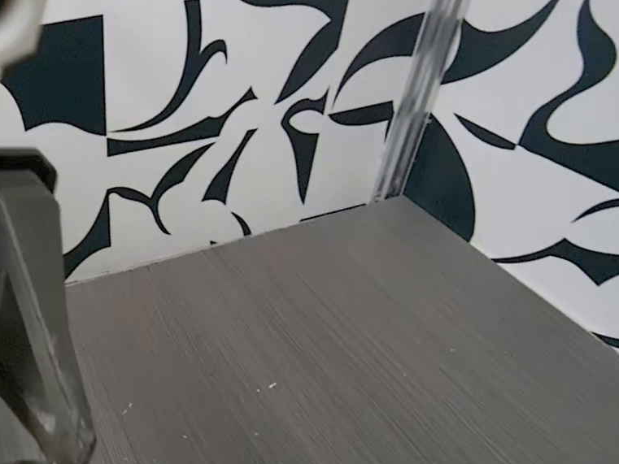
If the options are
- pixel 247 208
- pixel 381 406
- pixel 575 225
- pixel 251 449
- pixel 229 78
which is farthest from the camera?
pixel 247 208

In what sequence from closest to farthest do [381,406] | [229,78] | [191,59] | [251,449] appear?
[251,449], [381,406], [191,59], [229,78]

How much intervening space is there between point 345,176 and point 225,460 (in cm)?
56.2

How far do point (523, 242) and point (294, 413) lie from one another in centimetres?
42.4

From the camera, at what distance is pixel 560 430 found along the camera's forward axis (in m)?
0.659

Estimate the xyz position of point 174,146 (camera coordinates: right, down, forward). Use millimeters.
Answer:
(-183, -113, 768)

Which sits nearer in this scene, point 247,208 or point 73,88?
point 73,88

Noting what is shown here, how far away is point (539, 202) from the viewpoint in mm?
862

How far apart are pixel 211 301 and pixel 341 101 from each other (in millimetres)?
355

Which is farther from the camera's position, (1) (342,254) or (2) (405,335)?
(1) (342,254)

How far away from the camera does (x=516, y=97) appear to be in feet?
2.859

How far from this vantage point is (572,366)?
741 millimetres

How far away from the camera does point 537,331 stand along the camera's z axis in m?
0.780

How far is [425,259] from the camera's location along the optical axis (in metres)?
0.862

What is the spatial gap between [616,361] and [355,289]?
0.272m

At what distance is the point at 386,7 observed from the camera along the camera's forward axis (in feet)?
2.856

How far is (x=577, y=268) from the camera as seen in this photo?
0.833 metres

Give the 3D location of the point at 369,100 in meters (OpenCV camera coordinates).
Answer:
(0.070, -0.176, 0.941)

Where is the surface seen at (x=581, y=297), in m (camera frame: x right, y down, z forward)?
(0.303, 0.085, 0.834)

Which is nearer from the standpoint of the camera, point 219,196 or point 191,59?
point 191,59

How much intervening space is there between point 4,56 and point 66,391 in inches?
3.23

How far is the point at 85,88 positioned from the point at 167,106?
11.6 centimetres

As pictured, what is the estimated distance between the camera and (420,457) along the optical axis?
0.589 m
